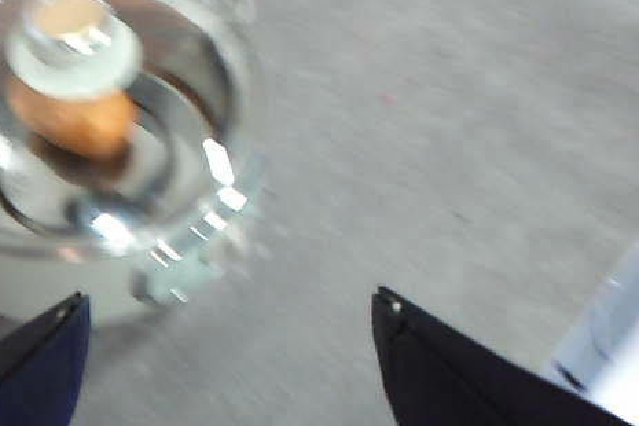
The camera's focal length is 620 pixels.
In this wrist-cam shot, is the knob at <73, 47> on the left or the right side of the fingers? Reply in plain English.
To bring the tool in line with the knob at <73, 47>, nudge it left.
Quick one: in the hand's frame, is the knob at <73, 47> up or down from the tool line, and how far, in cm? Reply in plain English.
The up/down move of the end effector in its own frame that lines it up with the knob at <73, 47> is 2.2 cm up.
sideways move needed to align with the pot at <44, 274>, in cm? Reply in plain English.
The lateral move that lines the hand up with the pot at <44, 274> is 10.9 cm to the left.
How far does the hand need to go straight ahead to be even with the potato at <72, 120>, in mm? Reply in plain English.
Projected onto the approach axis, the distance from the fingertips to the potato at <72, 120> comes to 299 mm.
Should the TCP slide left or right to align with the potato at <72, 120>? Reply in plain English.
To line up with the potato at <72, 120>, the gripper must shift left.
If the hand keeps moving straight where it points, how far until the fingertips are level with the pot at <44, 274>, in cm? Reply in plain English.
The fingertips would draw level with the pot at <44, 274> after a forward move of 20.9 cm.
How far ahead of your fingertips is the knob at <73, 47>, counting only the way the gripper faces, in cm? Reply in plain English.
Moving straight along its axis, the tool tip reaches the level of the knob at <73, 47> after 23.8 cm.
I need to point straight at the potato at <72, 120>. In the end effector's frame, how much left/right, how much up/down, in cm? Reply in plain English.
Aligning the claw with the potato at <72, 120> in the end effector's frame takes 10.9 cm to the left and 3.6 cm down.
